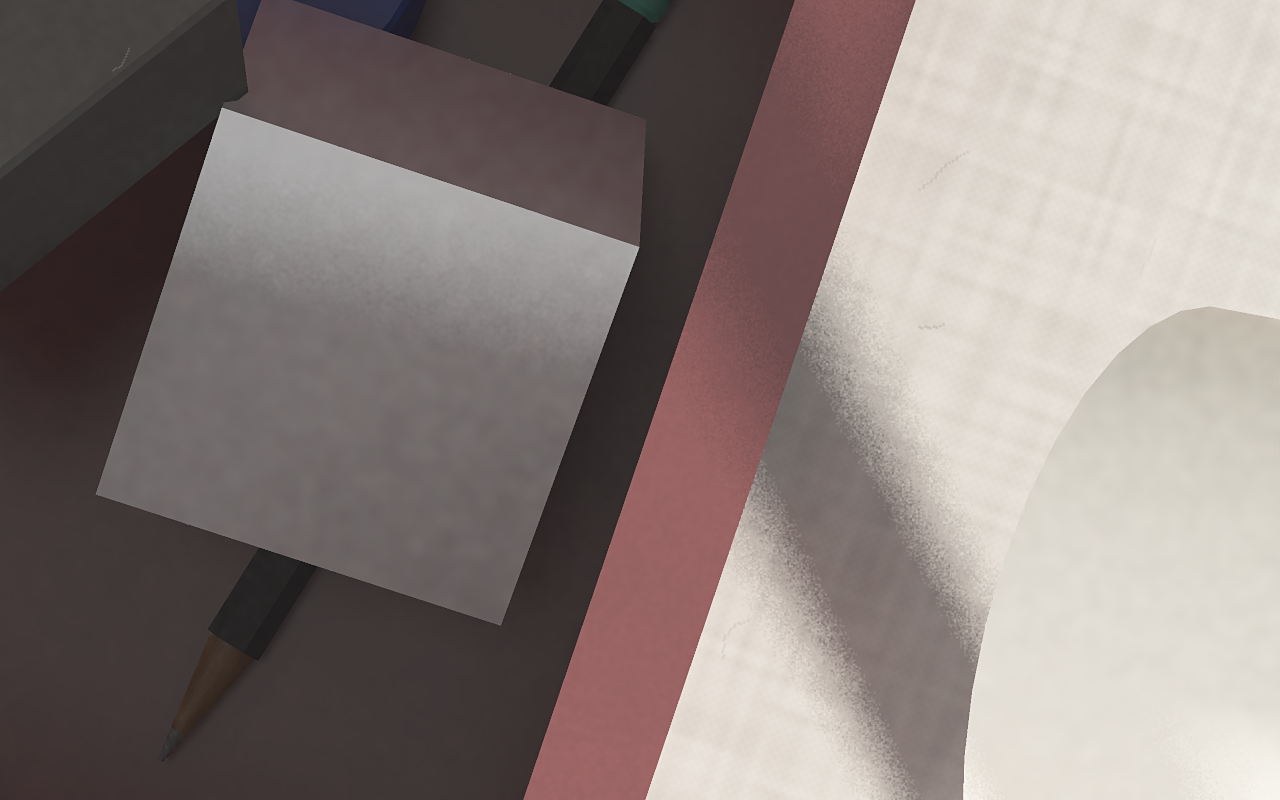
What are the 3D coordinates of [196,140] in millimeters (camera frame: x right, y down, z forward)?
(-60, -35, 595)

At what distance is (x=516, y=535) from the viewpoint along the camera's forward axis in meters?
0.539

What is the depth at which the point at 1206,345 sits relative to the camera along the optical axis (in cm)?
42.6

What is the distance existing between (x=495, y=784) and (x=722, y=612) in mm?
38

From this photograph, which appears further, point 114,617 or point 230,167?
point 114,617

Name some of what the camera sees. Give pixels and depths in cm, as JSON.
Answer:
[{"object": "cube", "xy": [382, 310], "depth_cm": 52.9}]

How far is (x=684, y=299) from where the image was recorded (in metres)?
0.594

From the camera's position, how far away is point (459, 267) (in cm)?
52.6

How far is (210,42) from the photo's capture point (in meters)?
0.508

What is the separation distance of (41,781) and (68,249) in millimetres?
72

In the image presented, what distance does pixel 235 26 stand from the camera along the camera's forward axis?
1.673ft

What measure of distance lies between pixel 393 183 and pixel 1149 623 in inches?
5.80

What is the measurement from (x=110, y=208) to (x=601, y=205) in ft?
0.295

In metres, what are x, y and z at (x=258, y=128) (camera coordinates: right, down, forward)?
(-0.045, -0.032, 0.521)

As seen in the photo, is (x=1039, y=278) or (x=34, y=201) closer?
(x=34, y=201)

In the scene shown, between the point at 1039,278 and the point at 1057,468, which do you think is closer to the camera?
the point at 1057,468

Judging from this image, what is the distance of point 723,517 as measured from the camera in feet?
1.396

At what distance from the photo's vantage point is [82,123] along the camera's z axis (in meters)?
0.498
